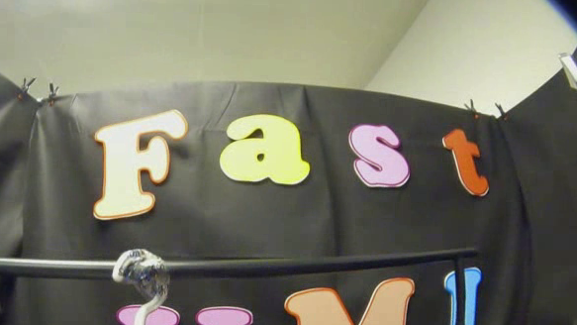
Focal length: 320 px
Give the depth of the point at x=100, y=78 relative to the camera. About 221.3 cm.
What is the Euclidean distance between the point at x=8, y=45 and the point at x=2, y=126? About 182.8 cm.
What's the range from the camera to the point at x=2, y=126? About 65.2 cm.
is the camera less than 31 cm away from the point at x=408, y=273 No.
Determine whether the point at x=357, y=95 is positioned farther from the camera than the point at x=8, y=45. No.
From the camera's point of view, which is nearer: the point at x=59, y=203 or the point at x=406, y=91? The point at x=59, y=203.
